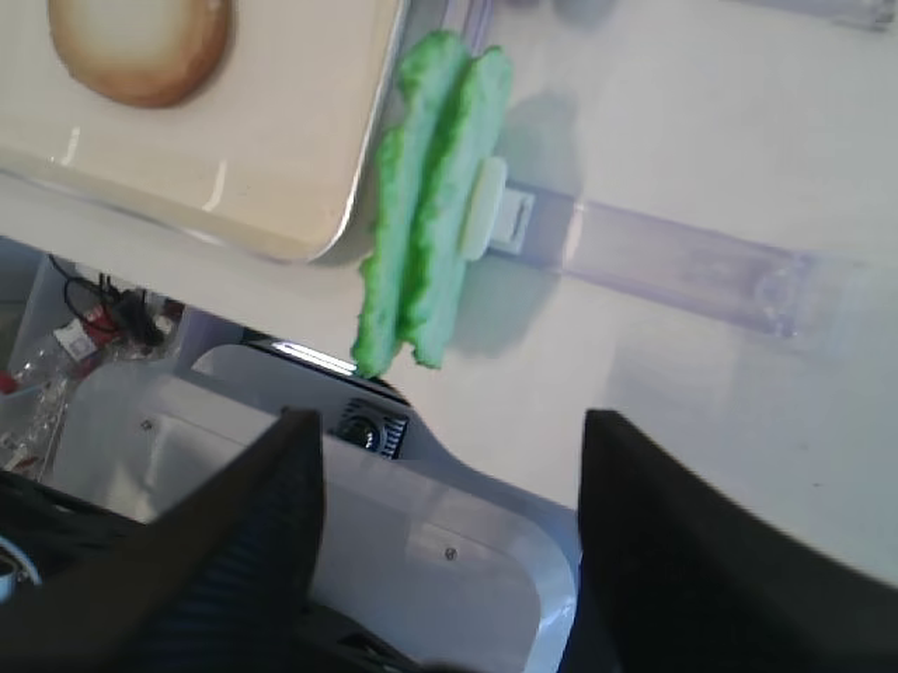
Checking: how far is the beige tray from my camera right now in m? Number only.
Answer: 0.327
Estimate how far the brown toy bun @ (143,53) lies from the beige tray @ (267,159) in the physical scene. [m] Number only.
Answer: 0.076
